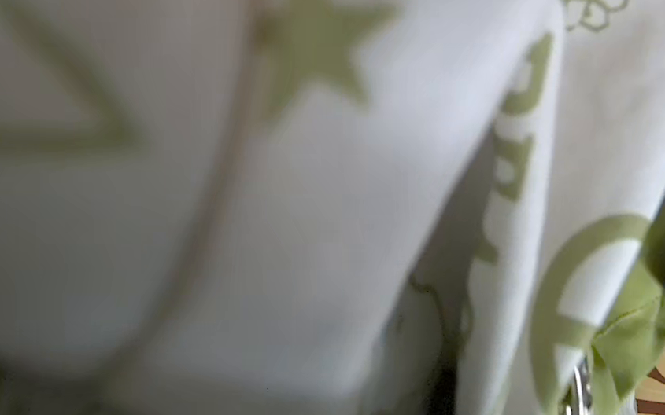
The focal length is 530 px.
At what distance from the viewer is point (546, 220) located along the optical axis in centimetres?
8.4

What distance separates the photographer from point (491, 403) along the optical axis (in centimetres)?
8.0

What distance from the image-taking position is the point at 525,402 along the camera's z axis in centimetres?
8.1

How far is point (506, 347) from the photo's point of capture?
80mm
